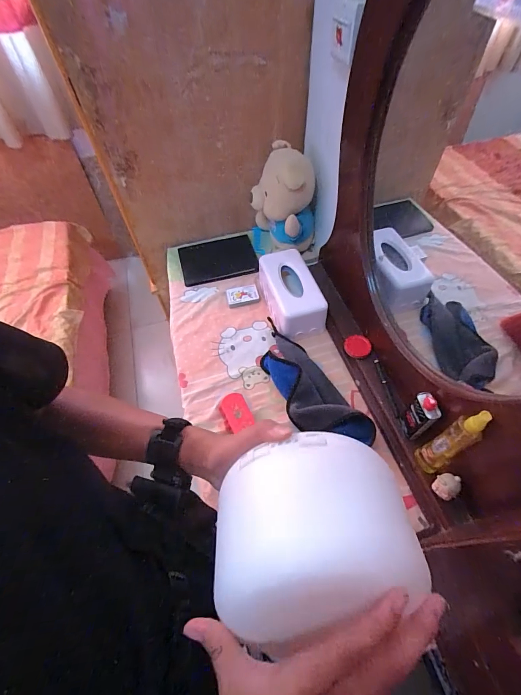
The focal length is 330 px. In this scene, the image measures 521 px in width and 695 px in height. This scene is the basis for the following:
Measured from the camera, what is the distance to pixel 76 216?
5.546 ft

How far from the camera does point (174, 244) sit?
3.642ft

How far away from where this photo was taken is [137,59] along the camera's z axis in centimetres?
69.8

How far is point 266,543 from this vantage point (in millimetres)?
253

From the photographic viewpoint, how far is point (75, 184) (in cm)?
158.8

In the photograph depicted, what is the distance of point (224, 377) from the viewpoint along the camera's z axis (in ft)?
2.671

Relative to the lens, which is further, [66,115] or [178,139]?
[66,115]

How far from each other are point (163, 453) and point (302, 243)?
816 millimetres

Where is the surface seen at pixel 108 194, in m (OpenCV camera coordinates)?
(-0.761, -0.770, 1.651)

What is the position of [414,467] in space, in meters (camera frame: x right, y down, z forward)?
(0.316, 0.245, 0.661)

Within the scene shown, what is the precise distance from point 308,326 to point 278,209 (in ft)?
1.097

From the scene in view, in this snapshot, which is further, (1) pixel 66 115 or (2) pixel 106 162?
(1) pixel 66 115

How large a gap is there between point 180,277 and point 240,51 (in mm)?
567

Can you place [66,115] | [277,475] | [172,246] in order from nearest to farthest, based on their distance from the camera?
[277,475], [172,246], [66,115]

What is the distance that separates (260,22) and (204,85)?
0.173m

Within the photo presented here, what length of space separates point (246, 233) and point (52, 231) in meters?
0.926

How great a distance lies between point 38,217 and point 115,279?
437mm

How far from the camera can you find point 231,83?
2.586 feet

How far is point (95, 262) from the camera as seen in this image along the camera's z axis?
5.480 feet

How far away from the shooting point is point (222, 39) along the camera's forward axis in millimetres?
692

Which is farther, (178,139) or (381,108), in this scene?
(178,139)

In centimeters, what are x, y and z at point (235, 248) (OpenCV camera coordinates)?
(-8.0, -32.3, 106.2)

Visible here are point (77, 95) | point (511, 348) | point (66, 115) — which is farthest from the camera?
point (66, 115)
